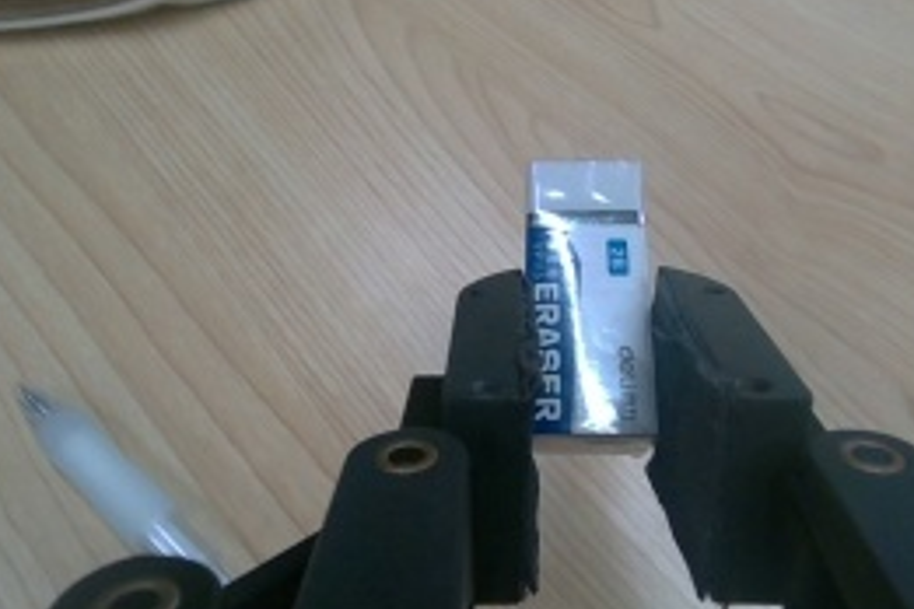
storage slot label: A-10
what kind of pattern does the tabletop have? light wood grain
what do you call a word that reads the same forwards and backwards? it's called a palindrome.
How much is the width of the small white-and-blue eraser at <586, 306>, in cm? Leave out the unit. 1.5
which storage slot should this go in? it should go in slot A-10.
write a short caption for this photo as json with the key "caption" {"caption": "a black gripper holding a white and blue eraser above a wooden table, with a pen lying nearby"}
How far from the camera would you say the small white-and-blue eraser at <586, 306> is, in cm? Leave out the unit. 9.3
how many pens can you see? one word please one
